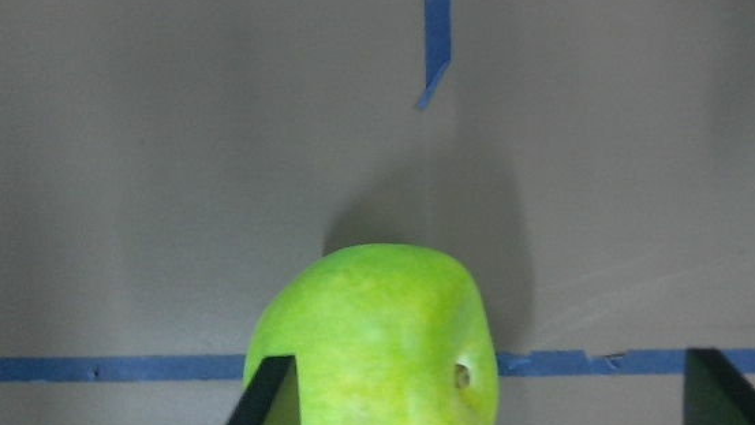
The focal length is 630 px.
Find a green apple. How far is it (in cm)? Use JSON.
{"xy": [384, 327], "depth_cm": 18.4}
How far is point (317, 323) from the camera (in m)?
0.187
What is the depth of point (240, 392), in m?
0.248
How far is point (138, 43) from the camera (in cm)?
24.2
